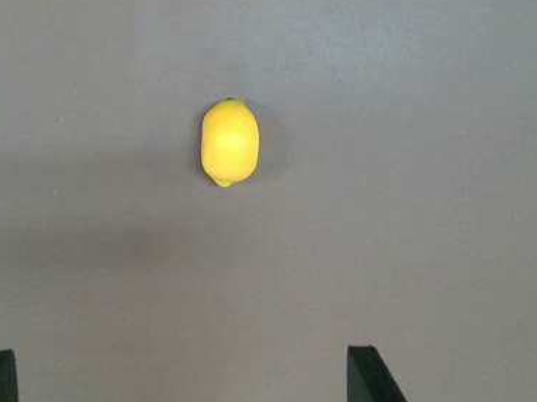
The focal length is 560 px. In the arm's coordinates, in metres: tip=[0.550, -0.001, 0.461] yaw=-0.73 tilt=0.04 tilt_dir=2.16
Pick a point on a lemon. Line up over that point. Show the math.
Lemon: at (230, 145)
Going straight down, the gripper lands at: (218, 170)
Error right in the image ~ 0.013 m
Error up in the image ~ 0.026 m
Image right, in the arm's axes = (cos(yaw), sin(yaw)) = (cos(-0.73), sin(-0.73)) = (0.745, -0.667)
Image up, in the arm's axes = (-sin(yaw), cos(yaw)) = (0.667, 0.745)
Move = error right * image right + error up * image up = 0.013 * (0.745, -0.667) + 0.026 * (0.667, 0.745) = (0.027, 0.011) m
Target = tip + move = (0.550, -0.001) + (0.027, 0.011) = (0.577, 0.010) m
Length of the move = sqrt(0.027**2 + 0.011**2) = 0.029 m
Lined up already (within 0.02 m)? 0.029 >= 0.02, so no
